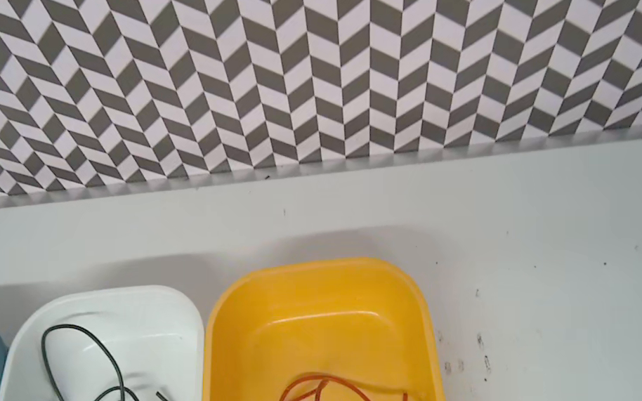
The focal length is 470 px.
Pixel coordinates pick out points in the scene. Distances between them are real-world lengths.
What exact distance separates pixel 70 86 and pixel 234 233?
0.199m

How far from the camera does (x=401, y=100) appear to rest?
0.458 meters

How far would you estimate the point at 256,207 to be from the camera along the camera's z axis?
504 mm

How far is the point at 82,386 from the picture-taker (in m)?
0.383

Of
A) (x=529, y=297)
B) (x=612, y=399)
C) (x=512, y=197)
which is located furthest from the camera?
(x=512, y=197)

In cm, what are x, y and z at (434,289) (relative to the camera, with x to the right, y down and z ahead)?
(9.9, 7.7, 42.7)

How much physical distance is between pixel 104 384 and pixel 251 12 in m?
0.318

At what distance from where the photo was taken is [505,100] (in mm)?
465

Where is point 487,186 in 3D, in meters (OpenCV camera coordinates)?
(0.157, -0.008, 0.483)

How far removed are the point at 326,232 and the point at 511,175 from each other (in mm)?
182

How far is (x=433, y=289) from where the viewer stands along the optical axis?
428mm

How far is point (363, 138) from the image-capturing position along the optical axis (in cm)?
48.9

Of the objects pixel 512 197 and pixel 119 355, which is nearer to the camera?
pixel 119 355

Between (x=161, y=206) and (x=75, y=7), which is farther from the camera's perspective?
(x=161, y=206)

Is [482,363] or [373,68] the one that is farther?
[373,68]

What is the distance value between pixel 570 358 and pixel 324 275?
0.199 m

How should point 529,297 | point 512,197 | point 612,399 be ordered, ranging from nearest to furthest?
point 612,399 < point 529,297 < point 512,197

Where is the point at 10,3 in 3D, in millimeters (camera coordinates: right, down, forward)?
(-240, -140, 366)

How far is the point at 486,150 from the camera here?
1.685 ft

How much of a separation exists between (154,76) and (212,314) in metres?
0.206

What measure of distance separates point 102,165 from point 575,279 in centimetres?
46.3

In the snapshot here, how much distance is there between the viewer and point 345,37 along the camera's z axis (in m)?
0.410

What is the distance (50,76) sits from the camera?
0.414 m
